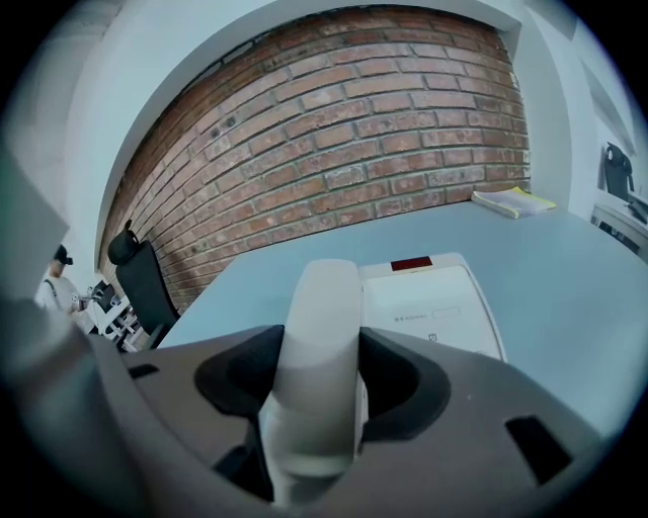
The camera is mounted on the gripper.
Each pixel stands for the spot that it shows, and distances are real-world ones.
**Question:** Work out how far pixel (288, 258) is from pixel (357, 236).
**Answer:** about 200 millimeters

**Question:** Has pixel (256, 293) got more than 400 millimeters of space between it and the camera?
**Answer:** no

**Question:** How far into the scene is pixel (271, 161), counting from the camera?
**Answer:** about 401 millimeters

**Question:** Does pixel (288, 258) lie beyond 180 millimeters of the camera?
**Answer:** yes

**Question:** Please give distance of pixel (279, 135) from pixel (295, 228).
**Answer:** about 291 millimeters

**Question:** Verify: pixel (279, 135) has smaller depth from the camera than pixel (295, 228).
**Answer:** yes

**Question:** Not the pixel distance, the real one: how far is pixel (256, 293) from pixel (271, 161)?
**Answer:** about 376 millimeters

